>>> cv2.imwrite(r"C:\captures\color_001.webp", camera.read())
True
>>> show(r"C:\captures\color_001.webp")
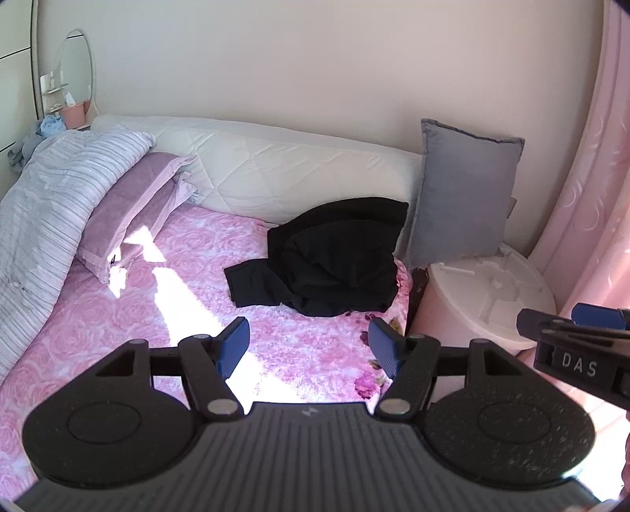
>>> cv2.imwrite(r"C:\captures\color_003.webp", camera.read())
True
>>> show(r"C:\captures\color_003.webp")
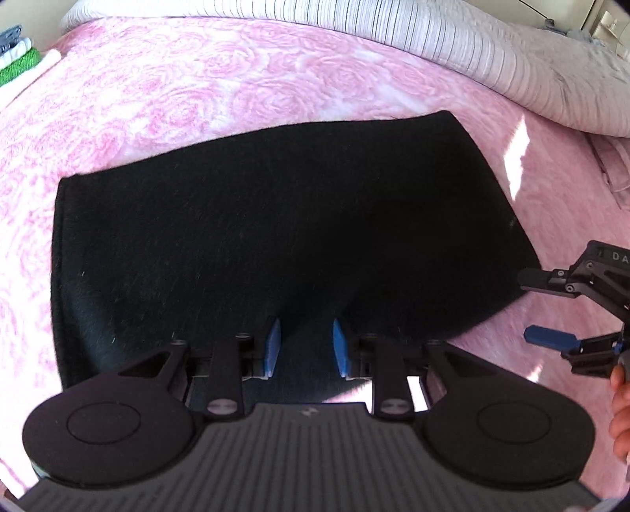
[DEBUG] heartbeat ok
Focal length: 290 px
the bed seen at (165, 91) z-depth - 13in
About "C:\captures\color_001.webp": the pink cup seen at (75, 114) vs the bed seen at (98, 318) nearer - the bed
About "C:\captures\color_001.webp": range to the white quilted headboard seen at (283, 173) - 33in
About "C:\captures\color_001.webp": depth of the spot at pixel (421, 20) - 25in
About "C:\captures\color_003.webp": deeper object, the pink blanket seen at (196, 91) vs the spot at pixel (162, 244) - the pink blanket seen at (196, 91)
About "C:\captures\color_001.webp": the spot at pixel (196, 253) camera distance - 32in
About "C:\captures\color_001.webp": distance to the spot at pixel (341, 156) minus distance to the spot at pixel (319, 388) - 11in
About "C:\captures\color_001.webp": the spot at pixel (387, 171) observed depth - 31in
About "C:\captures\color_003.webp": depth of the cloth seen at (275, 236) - 8in
